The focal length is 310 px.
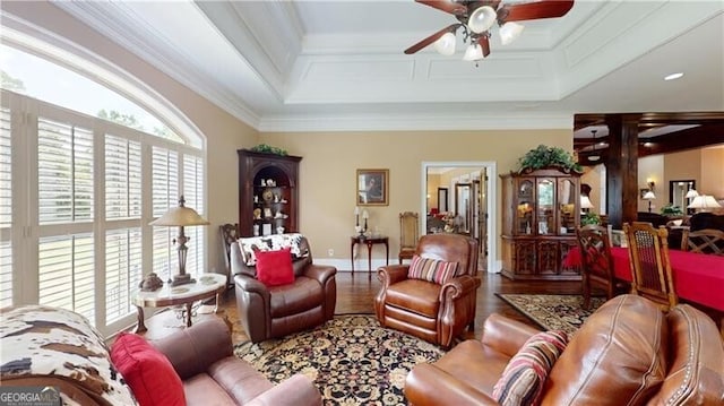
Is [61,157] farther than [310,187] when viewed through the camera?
No

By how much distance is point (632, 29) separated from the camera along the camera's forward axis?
3250mm

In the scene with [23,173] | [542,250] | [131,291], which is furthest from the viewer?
[542,250]

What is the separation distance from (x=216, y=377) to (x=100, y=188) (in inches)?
79.2

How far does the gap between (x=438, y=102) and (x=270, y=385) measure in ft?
14.7

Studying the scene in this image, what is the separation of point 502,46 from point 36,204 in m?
5.11

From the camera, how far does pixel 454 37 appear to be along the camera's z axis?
2.76 meters

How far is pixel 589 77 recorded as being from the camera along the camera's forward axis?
3967mm

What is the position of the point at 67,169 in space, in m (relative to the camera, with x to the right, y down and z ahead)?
(-2.19, -0.25, 2.30)

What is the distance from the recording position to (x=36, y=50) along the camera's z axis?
216 cm

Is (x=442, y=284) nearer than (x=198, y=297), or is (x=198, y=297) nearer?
(x=198, y=297)

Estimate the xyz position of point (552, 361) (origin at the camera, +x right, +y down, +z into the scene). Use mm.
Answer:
(788, 655, 1283)

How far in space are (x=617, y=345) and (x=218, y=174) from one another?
14.9 ft

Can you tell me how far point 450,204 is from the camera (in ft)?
39.1

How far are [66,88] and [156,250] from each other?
1612 millimetres

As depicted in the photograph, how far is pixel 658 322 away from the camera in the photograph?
1042 millimetres

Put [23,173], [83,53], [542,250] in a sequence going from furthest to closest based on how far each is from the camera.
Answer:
[542,250]
[83,53]
[23,173]

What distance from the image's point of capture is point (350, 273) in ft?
18.5

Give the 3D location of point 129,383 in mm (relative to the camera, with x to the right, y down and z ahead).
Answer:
(-794, 618, 1060)

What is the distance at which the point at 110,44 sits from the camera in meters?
2.61

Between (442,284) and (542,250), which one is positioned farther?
(542,250)

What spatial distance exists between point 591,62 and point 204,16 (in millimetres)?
4406

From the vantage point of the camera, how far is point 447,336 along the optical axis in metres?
2.74
